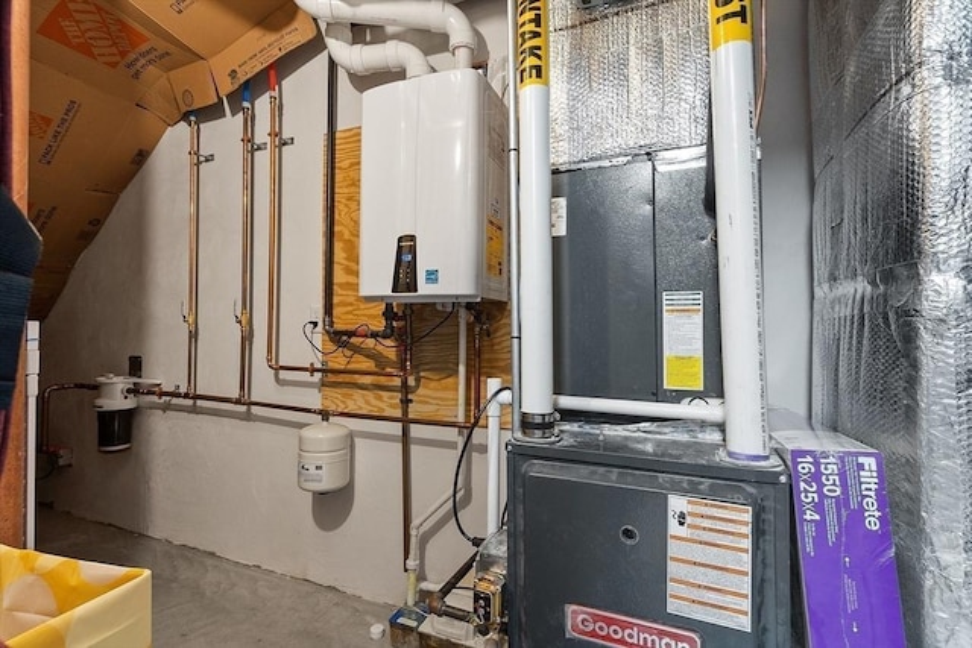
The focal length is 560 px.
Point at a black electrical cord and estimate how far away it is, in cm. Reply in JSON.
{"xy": [459, 466], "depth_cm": 147.6}
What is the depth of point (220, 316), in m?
1.990
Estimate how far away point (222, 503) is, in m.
1.980
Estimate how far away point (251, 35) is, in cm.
181.5
